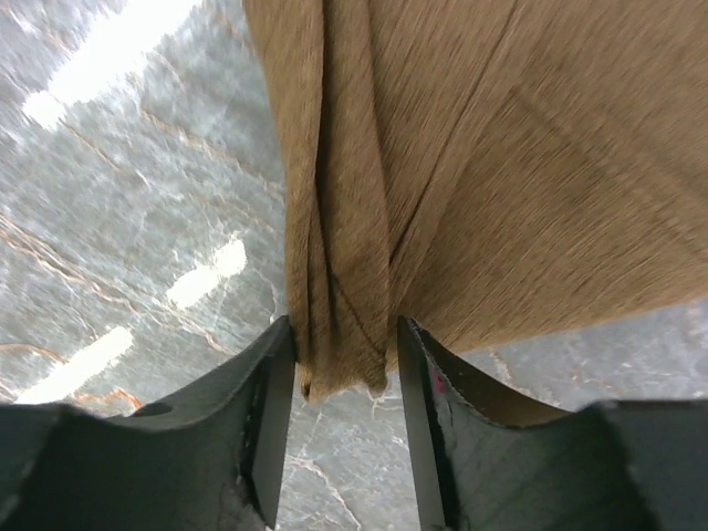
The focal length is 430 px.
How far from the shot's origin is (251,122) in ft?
0.424

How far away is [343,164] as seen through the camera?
0.425 ft

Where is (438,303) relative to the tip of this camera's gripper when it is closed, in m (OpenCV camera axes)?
(0.033, -0.007, 0.007)

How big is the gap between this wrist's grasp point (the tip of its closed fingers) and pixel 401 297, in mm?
22

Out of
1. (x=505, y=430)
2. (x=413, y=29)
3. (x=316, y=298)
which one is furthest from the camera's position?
(x=316, y=298)

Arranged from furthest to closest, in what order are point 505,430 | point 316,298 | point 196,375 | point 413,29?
point 196,375 > point 316,298 > point 413,29 > point 505,430

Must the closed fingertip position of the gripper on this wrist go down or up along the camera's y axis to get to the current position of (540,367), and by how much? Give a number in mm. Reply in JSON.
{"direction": "down", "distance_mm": 21}

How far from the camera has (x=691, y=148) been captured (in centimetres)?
13.9

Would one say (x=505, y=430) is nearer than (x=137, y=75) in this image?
Yes

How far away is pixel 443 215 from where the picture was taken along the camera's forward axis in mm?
144

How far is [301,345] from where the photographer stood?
148 millimetres

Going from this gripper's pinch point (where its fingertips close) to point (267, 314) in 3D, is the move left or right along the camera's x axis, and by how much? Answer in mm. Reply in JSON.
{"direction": "left", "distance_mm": 29}

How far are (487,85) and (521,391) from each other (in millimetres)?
124

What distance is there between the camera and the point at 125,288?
0.484 feet

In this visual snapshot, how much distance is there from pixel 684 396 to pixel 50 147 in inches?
10.43

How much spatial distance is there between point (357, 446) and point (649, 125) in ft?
0.530

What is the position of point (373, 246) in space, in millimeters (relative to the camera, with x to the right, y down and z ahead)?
(7, -7, 139)

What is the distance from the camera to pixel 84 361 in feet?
0.519

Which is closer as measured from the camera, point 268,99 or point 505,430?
point 505,430

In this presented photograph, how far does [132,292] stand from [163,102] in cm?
6.5

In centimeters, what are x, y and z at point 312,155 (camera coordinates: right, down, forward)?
(-1.2, -3.3, 12.7)

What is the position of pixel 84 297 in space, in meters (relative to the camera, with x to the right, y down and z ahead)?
(-0.092, 0.011, 0.148)

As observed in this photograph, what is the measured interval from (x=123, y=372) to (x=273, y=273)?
0.232 ft

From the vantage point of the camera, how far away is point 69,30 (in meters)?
0.116

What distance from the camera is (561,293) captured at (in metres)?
0.157

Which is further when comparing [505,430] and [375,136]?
[375,136]

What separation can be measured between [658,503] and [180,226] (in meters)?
0.138
